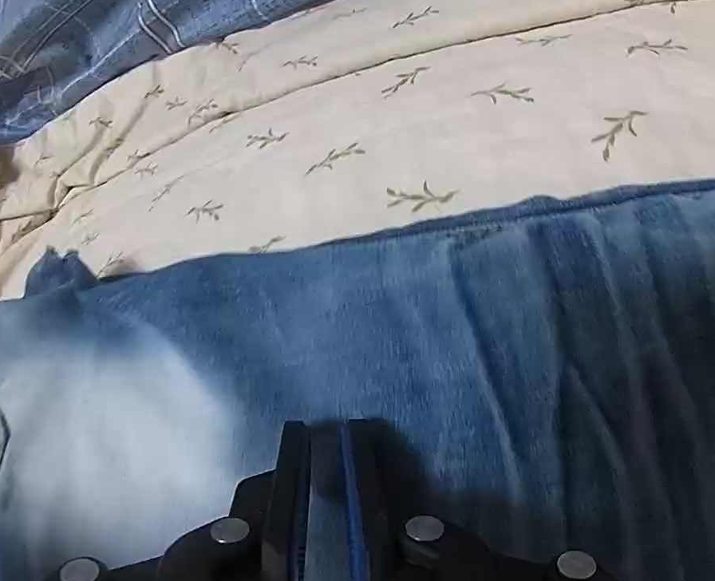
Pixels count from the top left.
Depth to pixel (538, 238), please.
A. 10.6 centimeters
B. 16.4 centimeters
A
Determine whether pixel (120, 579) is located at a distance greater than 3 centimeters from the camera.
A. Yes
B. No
A
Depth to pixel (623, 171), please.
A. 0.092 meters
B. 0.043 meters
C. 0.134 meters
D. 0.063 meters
C
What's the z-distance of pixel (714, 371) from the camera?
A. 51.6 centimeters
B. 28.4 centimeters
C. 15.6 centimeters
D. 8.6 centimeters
D
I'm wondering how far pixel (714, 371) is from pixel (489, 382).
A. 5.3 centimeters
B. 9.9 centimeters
A
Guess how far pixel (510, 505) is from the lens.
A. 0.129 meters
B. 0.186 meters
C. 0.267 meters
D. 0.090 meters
D
